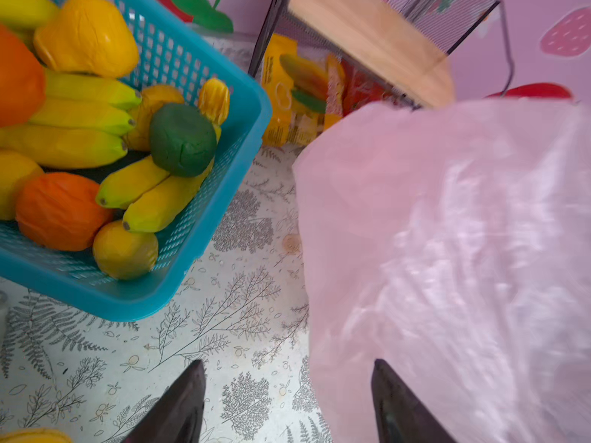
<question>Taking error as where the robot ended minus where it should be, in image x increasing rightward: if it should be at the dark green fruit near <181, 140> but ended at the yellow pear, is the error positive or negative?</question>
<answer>negative</answer>
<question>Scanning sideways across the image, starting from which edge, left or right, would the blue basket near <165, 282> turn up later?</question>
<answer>right</answer>
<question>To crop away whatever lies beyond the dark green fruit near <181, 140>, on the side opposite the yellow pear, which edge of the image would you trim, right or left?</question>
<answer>right</answer>
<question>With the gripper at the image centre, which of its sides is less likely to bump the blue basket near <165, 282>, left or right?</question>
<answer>right</answer>
